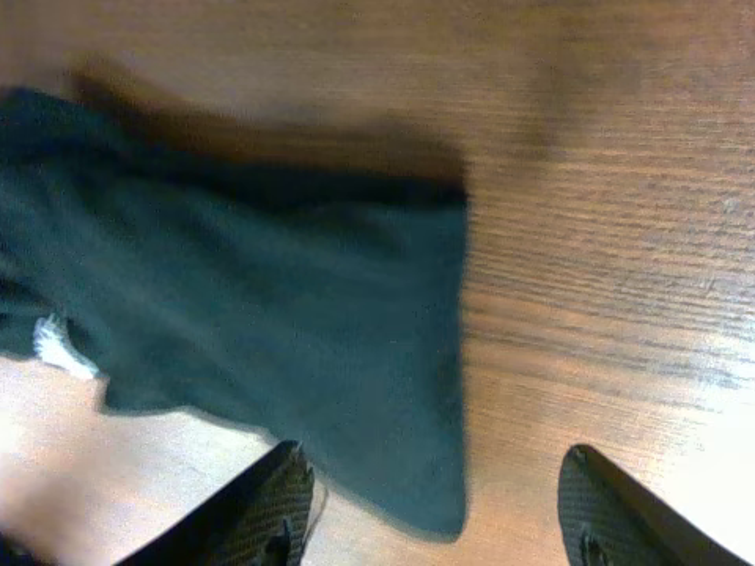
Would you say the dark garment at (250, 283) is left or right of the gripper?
left
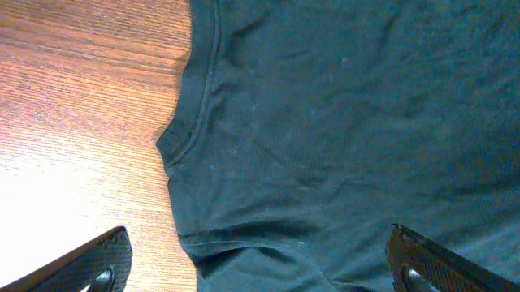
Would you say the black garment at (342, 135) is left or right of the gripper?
right
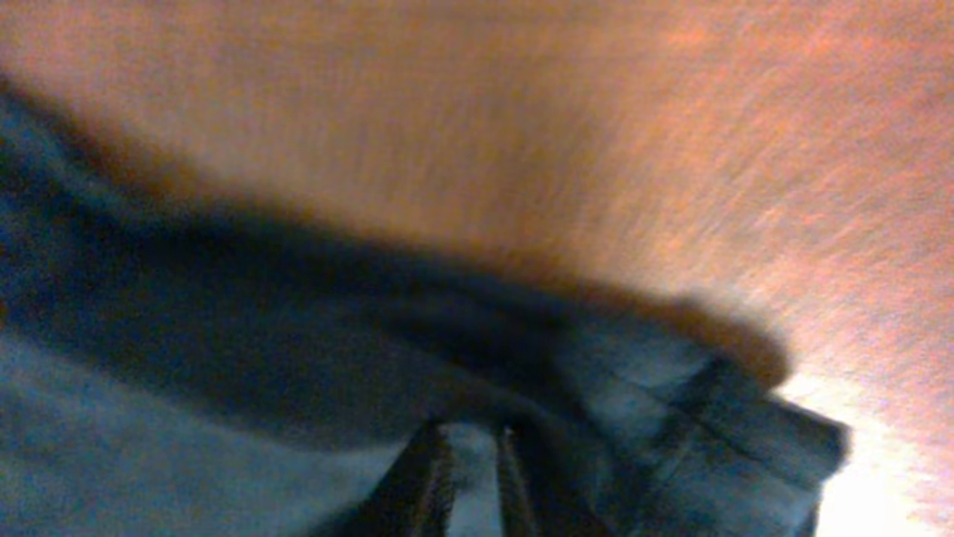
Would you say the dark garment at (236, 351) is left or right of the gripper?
left
